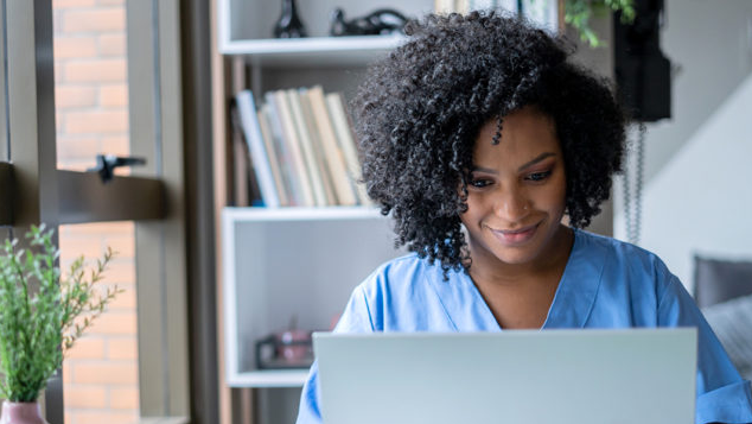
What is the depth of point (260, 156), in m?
2.488
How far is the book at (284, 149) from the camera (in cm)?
249.6
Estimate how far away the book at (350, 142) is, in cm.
245.1
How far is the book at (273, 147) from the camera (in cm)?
249.4
